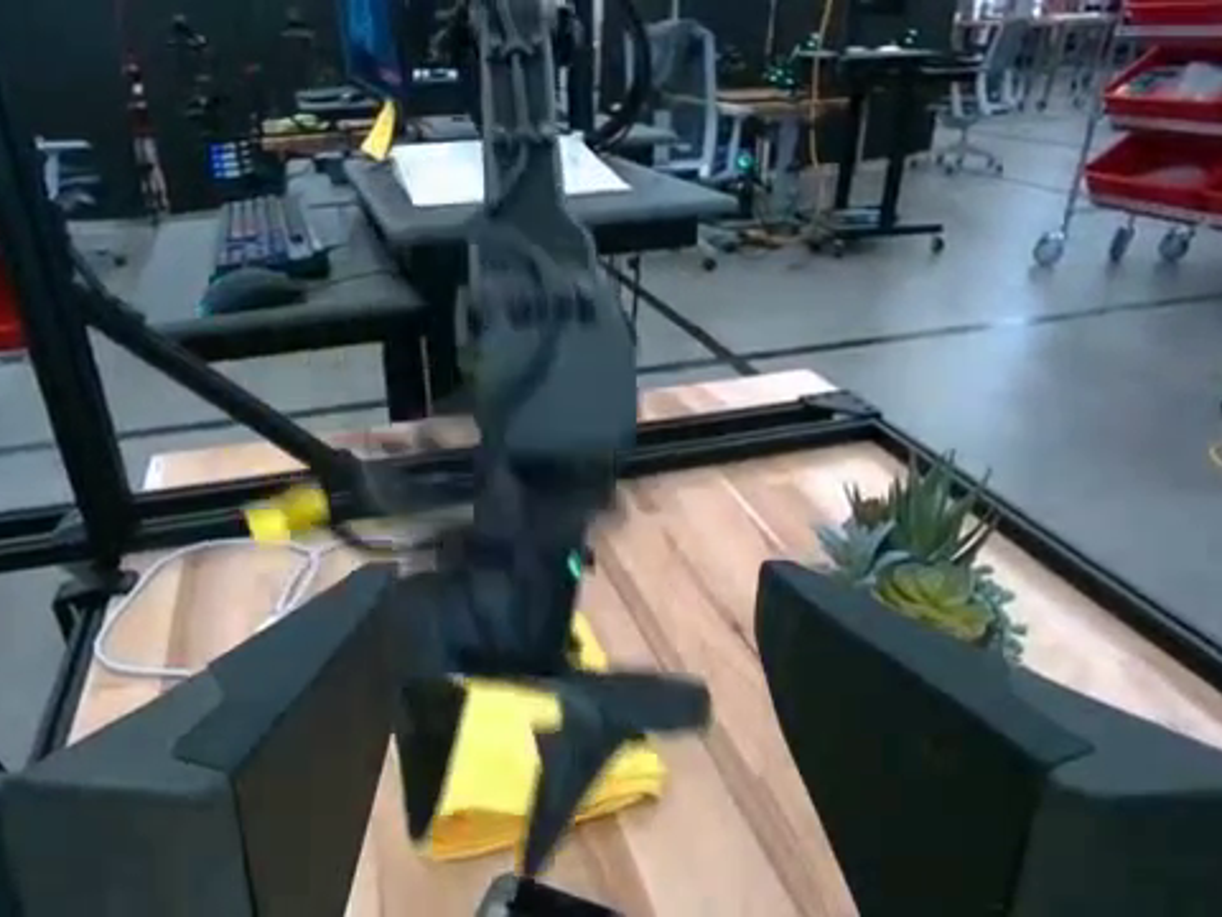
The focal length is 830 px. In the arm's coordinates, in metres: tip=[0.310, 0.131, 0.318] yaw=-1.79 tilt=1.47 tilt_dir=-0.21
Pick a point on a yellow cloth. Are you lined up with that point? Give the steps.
Yellow cloth: at (482, 811)
Going straight down, the gripper lands: below the image
Offset right in the image ≈ -0.046 m
Offset up in the image ≈ 0.231 m
Image right, in the arm's axes = (cos(yaw), sin(yaw)) = (cos(-1.79), sin(-1.79)) = (-0.217, -0.976)
Image up, in the arm's axes = (-sin(yaw), cos(yaw)) = (0.976, -0.217)
Move = offset right × image right + offset up × image up = -0.046 × (-0.217, -0.976) + 0.231 × (0.976, -0.217) = (0.235, -0.005) m
Target = tip + move = (0.310, 0.131) + (0.235, -0.005) = (0.545, 0.126) m
Length of the move = √(0.235² + (-0.005)²) = 0.235 m
Lined up (within 0.02 m)? 0.235 ≥ 0.02, so no
